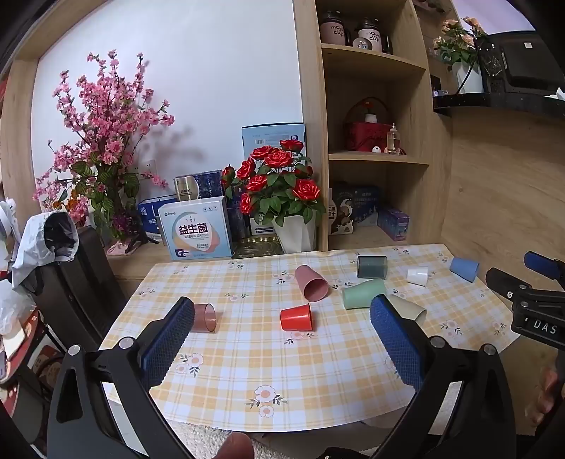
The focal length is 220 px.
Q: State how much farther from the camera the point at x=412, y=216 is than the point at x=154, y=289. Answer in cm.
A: 18.9 cm
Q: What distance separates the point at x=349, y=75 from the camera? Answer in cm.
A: 74.1 cm
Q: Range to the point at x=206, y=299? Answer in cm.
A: 58.3 cm
